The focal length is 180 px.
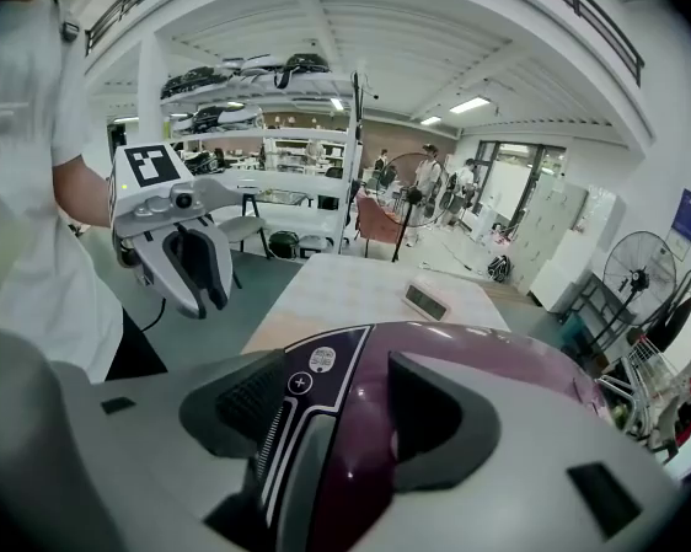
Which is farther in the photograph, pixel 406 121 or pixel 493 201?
pixel 406 121

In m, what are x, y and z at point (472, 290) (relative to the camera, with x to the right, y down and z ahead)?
(0.445, 0.056, 0.588)

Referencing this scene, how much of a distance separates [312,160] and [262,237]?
3924 mm

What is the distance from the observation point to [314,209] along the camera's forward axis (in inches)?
78.43

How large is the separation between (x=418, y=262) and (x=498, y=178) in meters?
3.459

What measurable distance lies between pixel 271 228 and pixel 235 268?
20.54 inches

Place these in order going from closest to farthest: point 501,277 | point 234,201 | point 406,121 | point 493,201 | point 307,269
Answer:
point 307,269 → point 234,201 → point 501,277 → point 493,201 → point 406,121

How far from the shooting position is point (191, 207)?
16.1cm

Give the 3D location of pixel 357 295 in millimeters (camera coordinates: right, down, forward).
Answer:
(32, 53, 501)

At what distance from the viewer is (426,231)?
3.853 m

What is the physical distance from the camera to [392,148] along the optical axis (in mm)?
4821

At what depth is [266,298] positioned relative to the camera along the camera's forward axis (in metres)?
1.420

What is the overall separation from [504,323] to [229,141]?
335.05 inches

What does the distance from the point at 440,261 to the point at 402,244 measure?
0.707 m

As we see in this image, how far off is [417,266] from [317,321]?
8.219ft

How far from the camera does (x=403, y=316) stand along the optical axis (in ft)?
1.516

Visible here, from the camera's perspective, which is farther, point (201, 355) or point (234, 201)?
point (234, 201)

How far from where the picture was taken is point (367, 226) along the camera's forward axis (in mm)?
2364

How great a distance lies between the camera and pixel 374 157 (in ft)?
16.560

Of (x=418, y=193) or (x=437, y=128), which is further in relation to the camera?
(x=437, y=128)

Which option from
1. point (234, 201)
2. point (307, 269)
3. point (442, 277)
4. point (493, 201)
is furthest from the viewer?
point (493, 201)

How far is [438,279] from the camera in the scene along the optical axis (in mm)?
613

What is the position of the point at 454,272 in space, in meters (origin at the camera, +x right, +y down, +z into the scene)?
(1.662, -0.040, 2.643)
